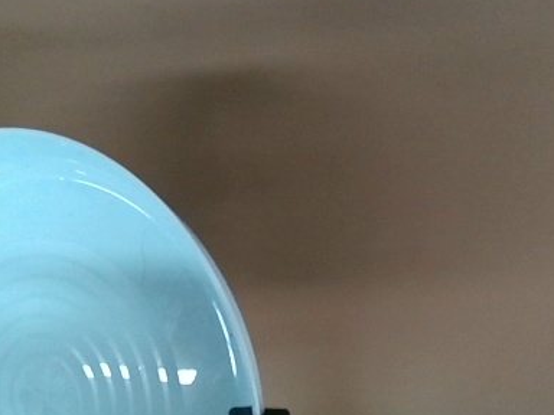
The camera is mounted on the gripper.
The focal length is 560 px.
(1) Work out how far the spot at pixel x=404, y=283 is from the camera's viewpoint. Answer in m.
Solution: 0.535 m.
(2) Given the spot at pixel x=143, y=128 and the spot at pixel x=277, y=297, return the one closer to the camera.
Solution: The spot at pixel x=143, y=128.
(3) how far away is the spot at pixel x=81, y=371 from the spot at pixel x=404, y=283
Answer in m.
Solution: 0.386 m.
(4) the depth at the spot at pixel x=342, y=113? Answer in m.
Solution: 0.459 m.
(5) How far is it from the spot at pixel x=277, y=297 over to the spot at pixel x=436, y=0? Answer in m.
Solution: 0.297 m.
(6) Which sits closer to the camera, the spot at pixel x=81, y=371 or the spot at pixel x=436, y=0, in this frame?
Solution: The spot at pixel x=81, y=371.
